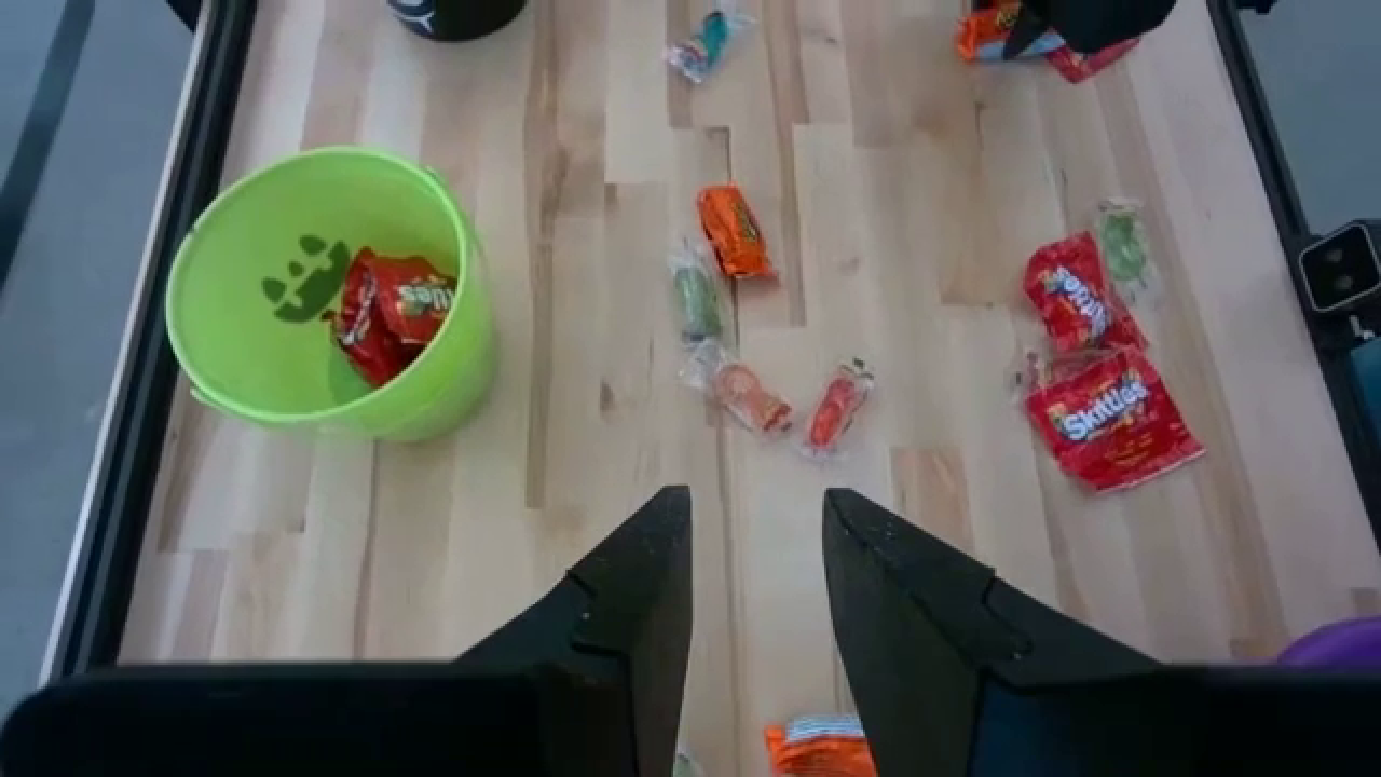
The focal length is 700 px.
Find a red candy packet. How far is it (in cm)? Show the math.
Pixel: (1105, 413)
Edge pixels: (1053, 454), (1169, 396)
Apparent size = √((1169 − 1053)² + (454 − 396)²) = 130 px
Physical size ≈ 8.1 cm
Depth = focal length × physical size / apparent size = 700 × 8.1 / 130 = 43.6 cm
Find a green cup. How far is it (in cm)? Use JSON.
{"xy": [337, 201], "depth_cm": 38.6}
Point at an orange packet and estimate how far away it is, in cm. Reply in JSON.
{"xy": [726, 216], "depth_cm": 45.3}
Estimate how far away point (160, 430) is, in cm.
42.8
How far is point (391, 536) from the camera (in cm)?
41.2
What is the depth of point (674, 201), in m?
0.48
